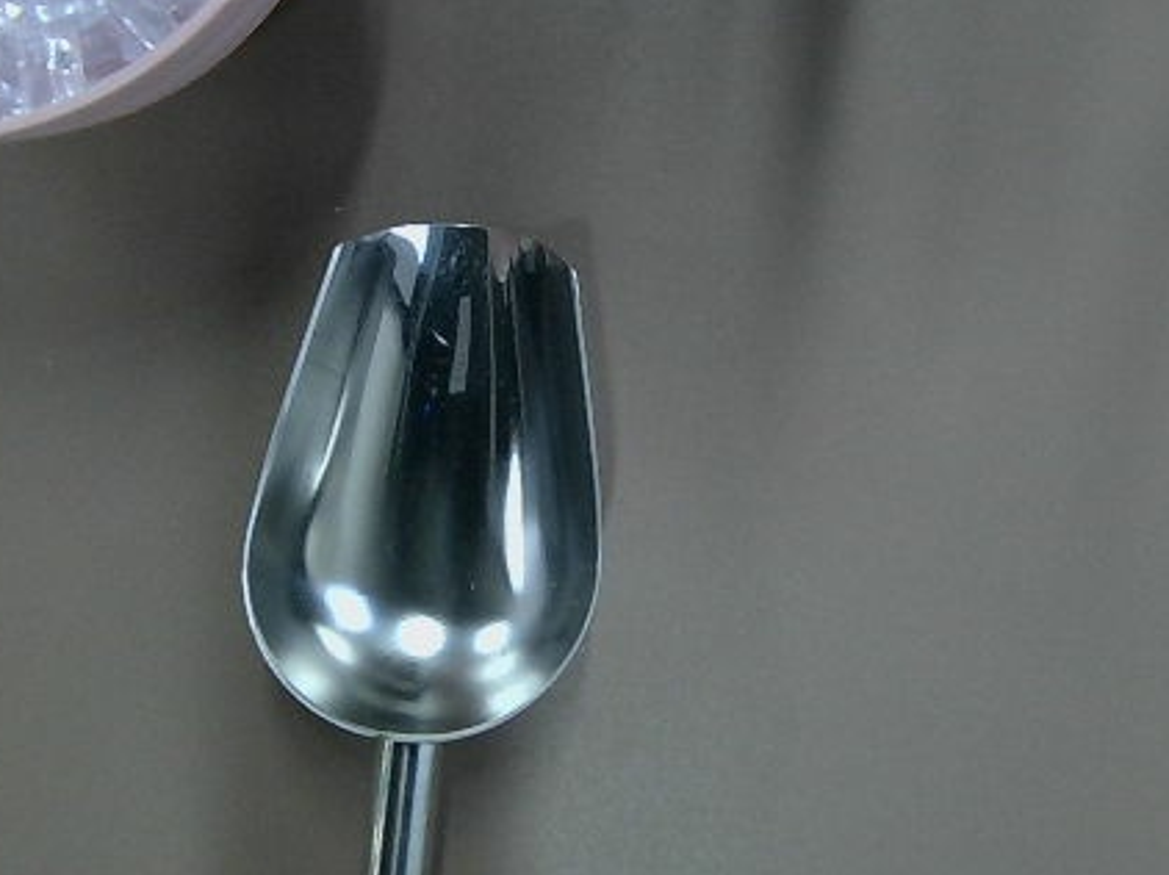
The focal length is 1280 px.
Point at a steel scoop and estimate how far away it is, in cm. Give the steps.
Location: (422, 516)
Edges: (246, 618), (544, 693)
Span in the image = √((544 - 246)² + (693 - 618)²) = 307 px
True span ≈ 8.4 cm
Depth = focal length × true span / span in the image = 1280 × 8.4 / 307 = 35.0 cm
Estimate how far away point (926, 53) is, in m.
0.377
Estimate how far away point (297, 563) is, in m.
0.358
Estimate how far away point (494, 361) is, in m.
0.365
